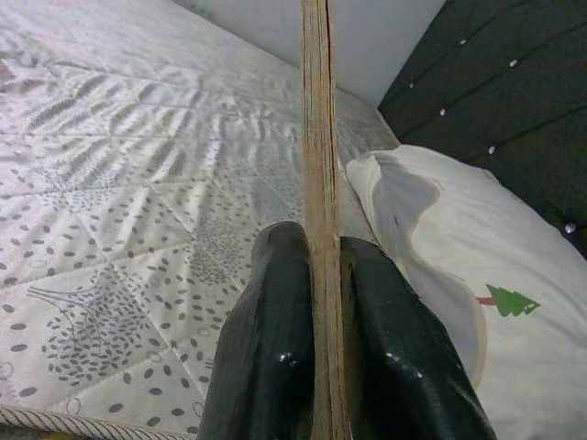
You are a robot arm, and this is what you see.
**At what distance from the camera does the point at (217,72) appear? Measure in m. Reply in plain English.**
The distance between the lens and the point at (217,72) is 0.921 metres.

**Along the viewing direction, how far away is the point at (124,122)? Measure in m. Reply in plain English.**
From where the picture was taken, the point at (124,122) is about 0.544 metres away.

**Of the point at (143,177) and the point at (540,392), which sits deeper in the scene? Reply in plain English.**
Of the point at (143,177) and the point at (540,392), the one farther from the camera is the point at (143,177).

**Please determine how far apart the point at (124,122) and the point at (217,72) are. Measure in m. Reply in plain English.**
Measured in 3D, the distance from the point at (124,122) to the point at (217,72) is 0.440 metres.

**What's the camera depth reading for the point at (17,181)? Measure in m. Reply in plain English.**
The distance between the lens and the point at (17,181) is 0.368 metres.

**Is the camera more than 2 metres away from the point at (195,82)? Return a boolean.**
False

